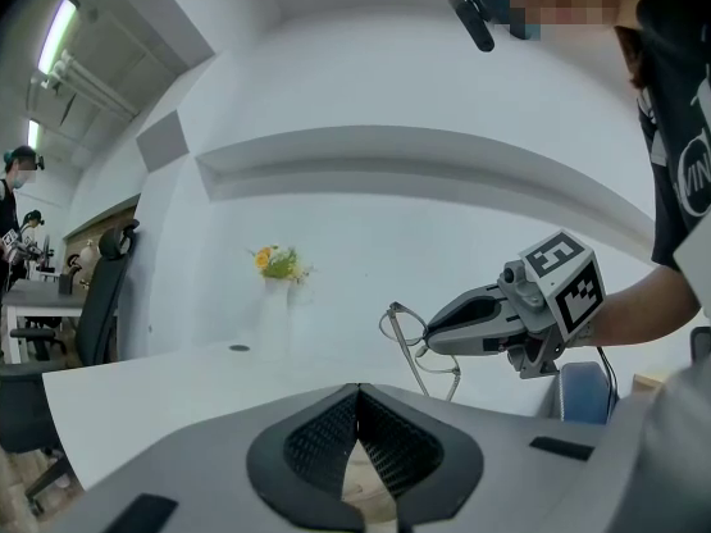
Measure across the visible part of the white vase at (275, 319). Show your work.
Real size ≈ 9.0 cm
Endpoints: (259, 318), (290, 320)
Size in the image = sqrt((290 - 259)^2 + (320 - 318)^2) = 31 px
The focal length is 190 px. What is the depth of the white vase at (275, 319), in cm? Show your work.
Depth = focal length * real size / size in the image = 190 * 9.0 / 31 = 55.2 cm
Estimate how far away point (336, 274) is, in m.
0.630
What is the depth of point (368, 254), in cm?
61.9
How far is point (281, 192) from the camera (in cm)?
68.8
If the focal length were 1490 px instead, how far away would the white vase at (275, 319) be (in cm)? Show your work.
Depth = focal length * real size / size in the image = 1490 * 9.0 / 31 = 432.6 cm
